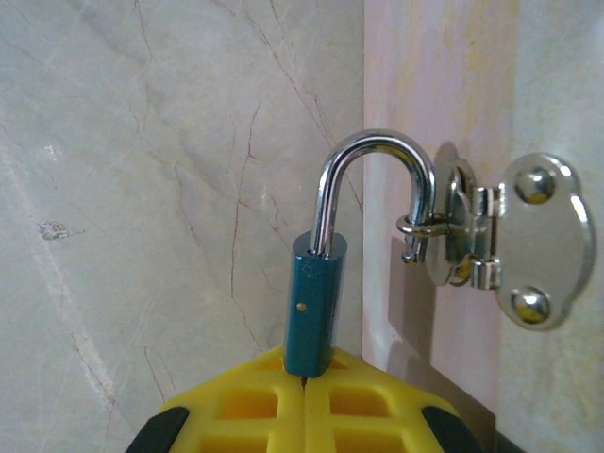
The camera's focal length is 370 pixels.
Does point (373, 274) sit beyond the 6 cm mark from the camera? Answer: yes
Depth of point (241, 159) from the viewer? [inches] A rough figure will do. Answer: roughly 4 in
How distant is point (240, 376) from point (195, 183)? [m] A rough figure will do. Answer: roughly 0.06 m
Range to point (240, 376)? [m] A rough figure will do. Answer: roughly 0.08 m
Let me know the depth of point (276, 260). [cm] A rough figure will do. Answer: roughly 12 cm
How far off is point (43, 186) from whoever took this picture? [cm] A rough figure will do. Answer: roughly 10 cm
